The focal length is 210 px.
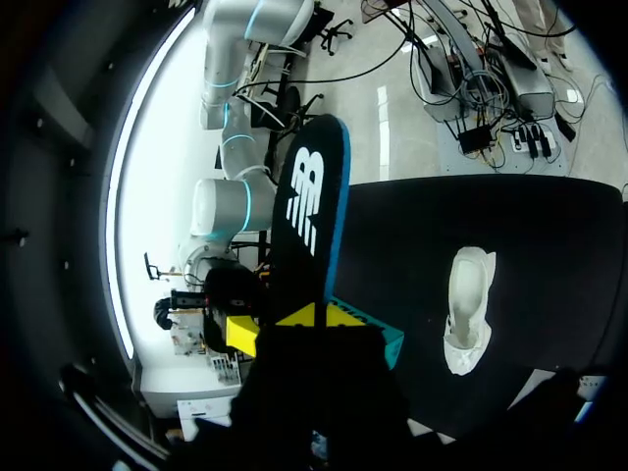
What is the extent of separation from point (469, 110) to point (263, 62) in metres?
2.964

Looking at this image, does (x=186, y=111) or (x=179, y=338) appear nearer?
(x=186, y=111)

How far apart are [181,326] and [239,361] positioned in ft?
3.713

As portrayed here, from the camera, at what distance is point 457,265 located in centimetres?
31.9

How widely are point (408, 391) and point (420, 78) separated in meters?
1.399

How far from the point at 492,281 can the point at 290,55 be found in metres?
4.589

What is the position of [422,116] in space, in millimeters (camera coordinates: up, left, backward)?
(814, -739, -1159)

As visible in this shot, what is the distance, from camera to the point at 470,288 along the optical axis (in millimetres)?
298

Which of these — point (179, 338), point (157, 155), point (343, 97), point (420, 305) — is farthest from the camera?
point (179, 338)

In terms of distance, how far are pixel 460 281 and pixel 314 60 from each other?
135.89 inches

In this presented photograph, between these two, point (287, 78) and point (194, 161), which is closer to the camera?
point (194, 161)

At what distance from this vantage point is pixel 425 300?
0.441 m

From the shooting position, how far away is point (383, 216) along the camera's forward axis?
1.867ft

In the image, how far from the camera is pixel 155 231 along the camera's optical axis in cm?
223.6

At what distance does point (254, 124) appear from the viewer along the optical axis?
199.7cm

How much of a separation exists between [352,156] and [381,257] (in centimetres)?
140.6

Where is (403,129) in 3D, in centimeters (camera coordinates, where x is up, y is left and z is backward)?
(75.7, -63.6, -130.0)

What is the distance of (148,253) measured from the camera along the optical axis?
2.184m

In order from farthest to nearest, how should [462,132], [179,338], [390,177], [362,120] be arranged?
[179,338]
[362,120]
[390,177]
[462,132]

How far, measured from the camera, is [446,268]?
0.403m

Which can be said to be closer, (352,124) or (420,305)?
(420,305)

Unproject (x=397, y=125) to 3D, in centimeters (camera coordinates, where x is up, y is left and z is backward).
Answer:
(80.9, -61.0, -134.1)

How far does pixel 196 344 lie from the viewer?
2.566 metres
